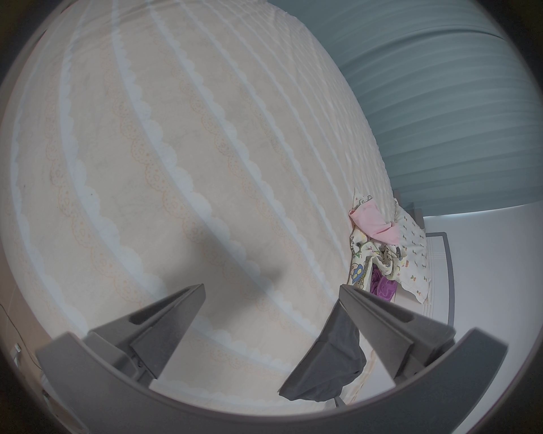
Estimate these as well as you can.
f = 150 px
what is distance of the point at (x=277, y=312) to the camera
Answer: 17.0 centimetres.
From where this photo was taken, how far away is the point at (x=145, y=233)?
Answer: 9.6 centimetres.
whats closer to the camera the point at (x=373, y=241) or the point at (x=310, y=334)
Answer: The point at (x=310, y=334).
